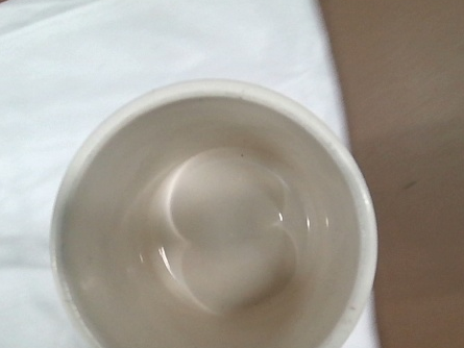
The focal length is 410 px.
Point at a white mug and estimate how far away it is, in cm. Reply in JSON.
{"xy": [215, 225], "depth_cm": 18.1}
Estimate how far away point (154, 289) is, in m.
0.167
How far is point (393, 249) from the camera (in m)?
0.314
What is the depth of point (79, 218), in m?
0.125
